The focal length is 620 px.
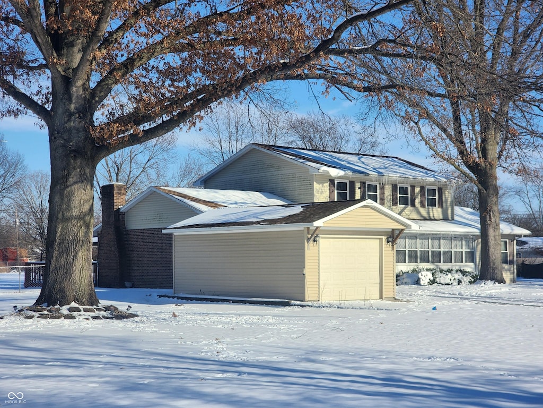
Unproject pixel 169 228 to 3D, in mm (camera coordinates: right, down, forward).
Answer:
(-4135, 1004, 25203)

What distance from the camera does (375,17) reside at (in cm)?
1641

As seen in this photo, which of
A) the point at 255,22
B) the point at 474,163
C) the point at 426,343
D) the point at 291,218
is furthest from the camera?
the point at 474,163

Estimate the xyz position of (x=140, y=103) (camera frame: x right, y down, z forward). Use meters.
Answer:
(-3.61, -2.75, 17.02)

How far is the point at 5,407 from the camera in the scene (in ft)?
23.2

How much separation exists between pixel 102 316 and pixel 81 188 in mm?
3404

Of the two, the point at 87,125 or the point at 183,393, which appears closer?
the point at 183,393

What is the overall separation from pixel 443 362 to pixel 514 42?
65.5 ft

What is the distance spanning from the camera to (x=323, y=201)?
3161 cm

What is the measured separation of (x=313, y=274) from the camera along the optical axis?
830 inches

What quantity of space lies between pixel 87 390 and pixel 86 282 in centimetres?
872

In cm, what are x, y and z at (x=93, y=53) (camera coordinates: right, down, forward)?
(-464, -391, 1611)

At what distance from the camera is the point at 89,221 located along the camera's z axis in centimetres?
1642

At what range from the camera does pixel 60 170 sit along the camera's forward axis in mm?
16219

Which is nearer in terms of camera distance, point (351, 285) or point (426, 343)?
point (426, 343)

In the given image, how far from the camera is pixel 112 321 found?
15.4 m

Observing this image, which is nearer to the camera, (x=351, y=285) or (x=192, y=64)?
(x=192, y=64)

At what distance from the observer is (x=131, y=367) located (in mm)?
9438

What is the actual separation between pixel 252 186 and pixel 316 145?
25260 mm

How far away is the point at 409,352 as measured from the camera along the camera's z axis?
1104cm

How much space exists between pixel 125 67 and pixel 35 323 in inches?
276

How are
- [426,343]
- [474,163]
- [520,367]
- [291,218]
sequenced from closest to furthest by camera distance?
[520,367] < [426,343] < [291,218] < [474,163]

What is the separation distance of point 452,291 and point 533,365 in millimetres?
18438
